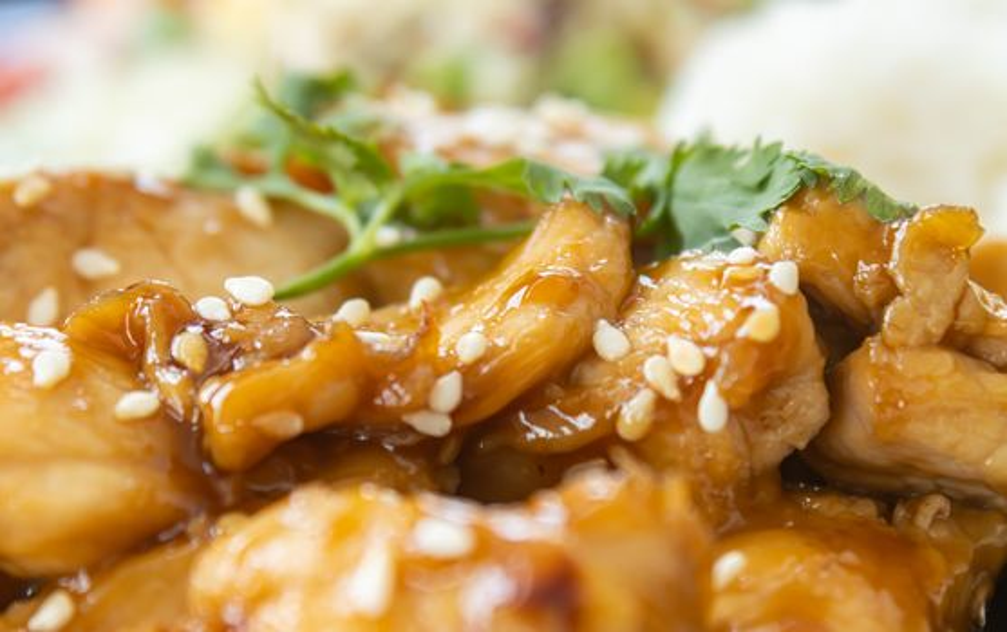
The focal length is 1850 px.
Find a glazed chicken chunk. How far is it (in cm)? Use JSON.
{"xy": [434, 347], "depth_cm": 11.2}
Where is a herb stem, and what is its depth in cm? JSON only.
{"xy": [398, 250], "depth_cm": 13.4}
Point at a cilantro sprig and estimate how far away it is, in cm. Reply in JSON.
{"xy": [447, 188], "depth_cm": 13.8}
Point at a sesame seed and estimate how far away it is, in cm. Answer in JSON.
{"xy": [442, 539], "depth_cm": 9.5}
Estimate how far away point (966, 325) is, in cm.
11.3
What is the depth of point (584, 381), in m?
0.11
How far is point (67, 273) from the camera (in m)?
0.13
